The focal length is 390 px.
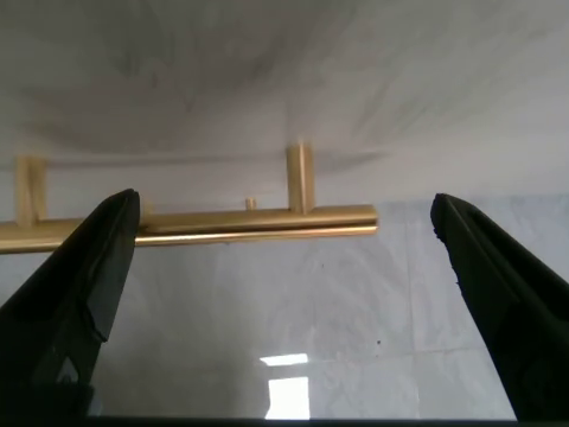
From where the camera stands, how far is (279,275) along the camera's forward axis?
0.557m

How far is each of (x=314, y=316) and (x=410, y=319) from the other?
0.490 ft

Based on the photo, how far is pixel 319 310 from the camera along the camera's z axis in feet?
1.860

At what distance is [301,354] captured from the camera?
55.9cm

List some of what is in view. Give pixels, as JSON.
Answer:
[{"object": "gold drawer handle", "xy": [179, 227]}]

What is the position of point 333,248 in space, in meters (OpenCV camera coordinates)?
(0.071, 0.051, 0.575)

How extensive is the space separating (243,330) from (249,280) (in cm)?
6.9

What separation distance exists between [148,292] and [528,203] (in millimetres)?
605

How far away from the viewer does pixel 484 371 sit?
619mm

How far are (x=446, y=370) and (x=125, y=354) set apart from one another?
0.469 m

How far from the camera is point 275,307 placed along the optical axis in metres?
0.553

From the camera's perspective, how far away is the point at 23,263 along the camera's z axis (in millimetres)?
488

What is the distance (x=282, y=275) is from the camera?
1.831 feet

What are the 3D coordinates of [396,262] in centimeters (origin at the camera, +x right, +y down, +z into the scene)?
(16.7, 7.4, 59.7)

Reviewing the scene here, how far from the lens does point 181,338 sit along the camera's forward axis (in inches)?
20.63
